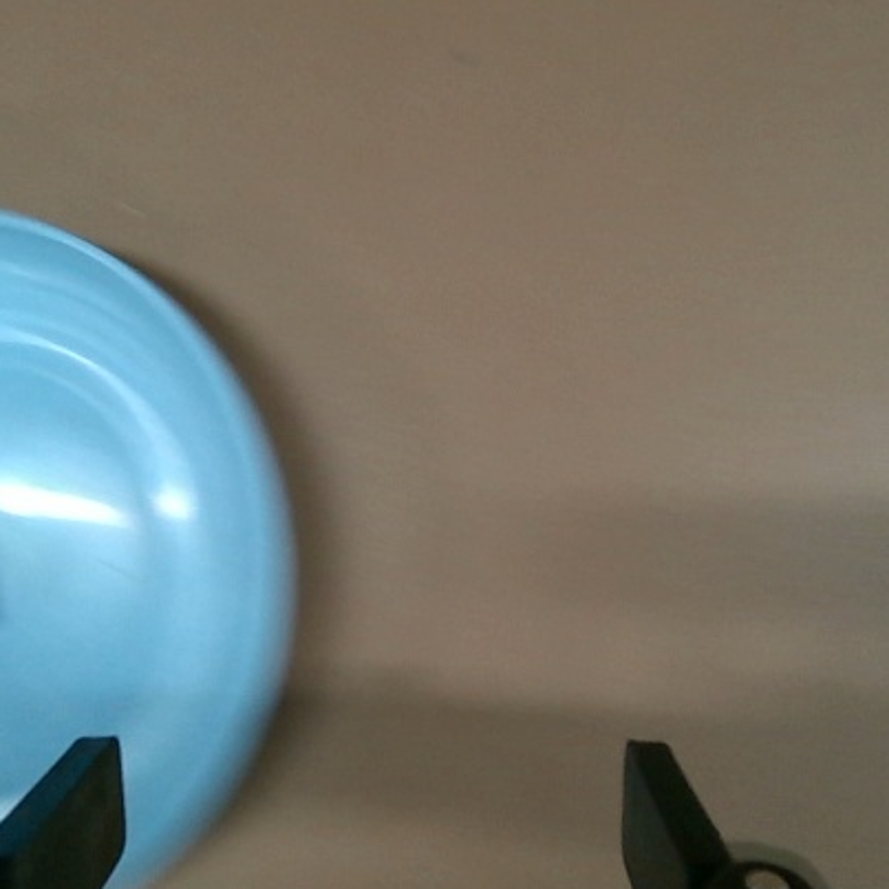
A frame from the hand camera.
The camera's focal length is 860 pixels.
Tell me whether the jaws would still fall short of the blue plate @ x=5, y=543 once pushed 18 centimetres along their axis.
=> No.
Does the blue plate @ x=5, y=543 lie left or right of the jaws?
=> left
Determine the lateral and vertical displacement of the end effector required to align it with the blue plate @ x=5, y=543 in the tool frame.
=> 11.3 centimetres left and 3.2 centimetres up.
